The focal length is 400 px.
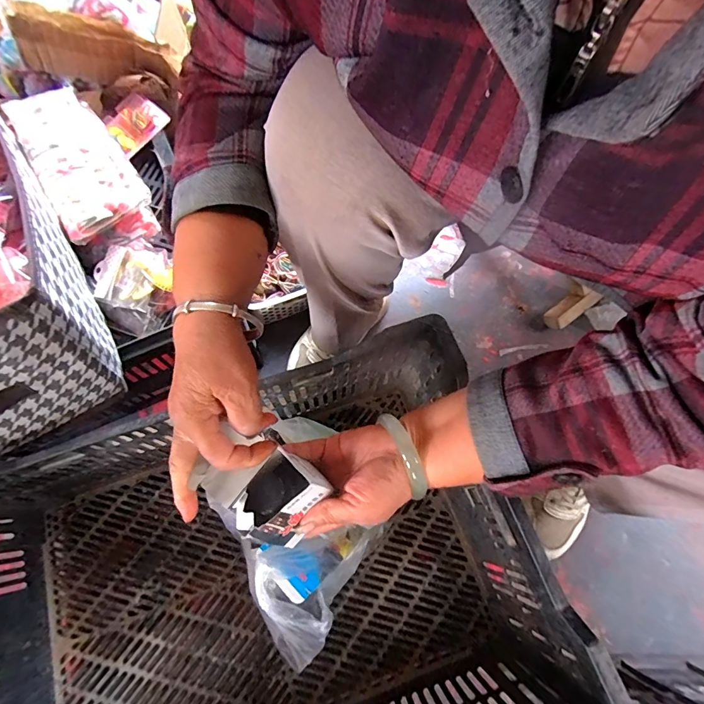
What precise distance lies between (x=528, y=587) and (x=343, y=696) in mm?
283

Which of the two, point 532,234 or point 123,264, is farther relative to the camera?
point 123,264

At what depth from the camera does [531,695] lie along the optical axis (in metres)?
0.414

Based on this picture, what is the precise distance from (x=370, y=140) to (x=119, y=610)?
63.3 centimetres

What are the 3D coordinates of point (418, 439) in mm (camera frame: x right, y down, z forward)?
(54, 72, 325)

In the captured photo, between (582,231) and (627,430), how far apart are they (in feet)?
0.446

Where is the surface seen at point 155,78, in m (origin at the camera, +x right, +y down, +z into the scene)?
(-0.286, -0.394, 0.573)

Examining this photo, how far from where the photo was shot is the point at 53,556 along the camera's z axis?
0.534m

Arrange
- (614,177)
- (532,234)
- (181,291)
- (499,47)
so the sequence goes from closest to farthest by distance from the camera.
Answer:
1. (499,47)
2. (614,177)
3. (532,234)
4. (181,291)

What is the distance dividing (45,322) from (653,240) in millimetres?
413

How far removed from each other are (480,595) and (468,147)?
558mm

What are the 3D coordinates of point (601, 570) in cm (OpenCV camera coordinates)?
(35.9, 31.7, 58.0)

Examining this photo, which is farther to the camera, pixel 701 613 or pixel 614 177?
pixel 701 613

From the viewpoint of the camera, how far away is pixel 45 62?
547mm

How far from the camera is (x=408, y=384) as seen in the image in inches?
22.70

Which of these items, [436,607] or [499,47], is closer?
[499,47]

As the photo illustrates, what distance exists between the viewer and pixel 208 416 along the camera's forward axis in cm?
26.4

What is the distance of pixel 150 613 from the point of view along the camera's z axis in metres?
0.509

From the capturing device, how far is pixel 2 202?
0.349m

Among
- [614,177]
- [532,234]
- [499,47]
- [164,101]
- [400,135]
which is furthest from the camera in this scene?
[164,101]

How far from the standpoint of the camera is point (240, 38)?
0.805ft

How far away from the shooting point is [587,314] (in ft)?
2.287

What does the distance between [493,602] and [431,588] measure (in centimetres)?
8.6
